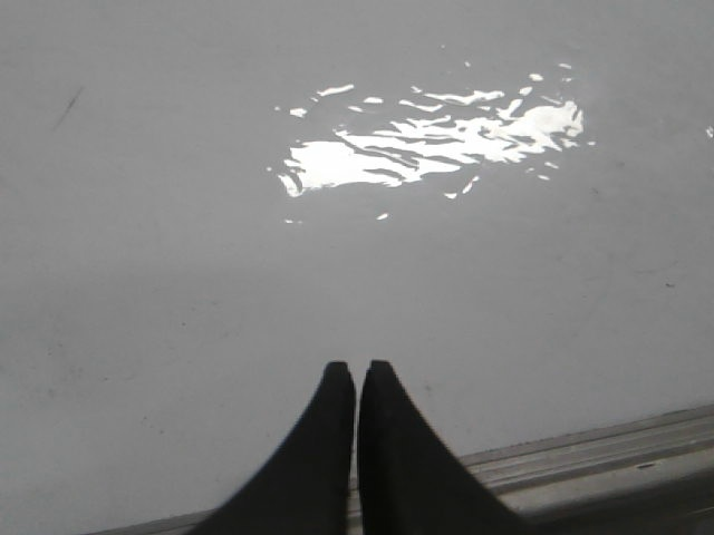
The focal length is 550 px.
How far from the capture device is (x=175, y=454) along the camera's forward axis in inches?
6.49

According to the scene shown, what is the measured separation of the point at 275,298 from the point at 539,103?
0.12 meters

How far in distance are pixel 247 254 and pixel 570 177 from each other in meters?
0.12

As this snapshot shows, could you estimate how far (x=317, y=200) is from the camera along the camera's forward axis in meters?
0.20

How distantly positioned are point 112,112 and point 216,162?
0.145 ft

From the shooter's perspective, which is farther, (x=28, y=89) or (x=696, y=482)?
(x=28, y=89)

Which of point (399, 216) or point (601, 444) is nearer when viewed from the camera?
point (601, 444)

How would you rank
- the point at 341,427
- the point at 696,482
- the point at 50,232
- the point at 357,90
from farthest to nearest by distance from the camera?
the point at 357,90 > the point at 50,232 > the point at 696,482 > the point at 341,427

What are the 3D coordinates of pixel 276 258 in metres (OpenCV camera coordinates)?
(-0.028, 0.004, 0.191)

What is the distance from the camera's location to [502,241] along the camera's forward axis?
0.20 metres

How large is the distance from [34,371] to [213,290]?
60 mm

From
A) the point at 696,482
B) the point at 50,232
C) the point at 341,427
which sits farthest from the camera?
the point at 50,232

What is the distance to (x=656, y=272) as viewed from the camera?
19.4cm

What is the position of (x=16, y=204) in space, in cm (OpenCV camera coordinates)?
(-11.9, -1.4, 19.4)

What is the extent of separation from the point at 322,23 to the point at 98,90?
8.9cm

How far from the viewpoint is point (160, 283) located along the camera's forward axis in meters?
0.19

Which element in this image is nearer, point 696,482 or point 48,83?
point 696,482

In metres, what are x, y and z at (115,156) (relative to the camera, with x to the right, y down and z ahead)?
(-0.088, -0.032, 0.200)

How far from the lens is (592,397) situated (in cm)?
17.7

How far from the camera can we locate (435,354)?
0.18 metres

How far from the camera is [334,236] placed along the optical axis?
0.637ft

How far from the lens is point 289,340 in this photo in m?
0.18

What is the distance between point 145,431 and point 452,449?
9.4cm
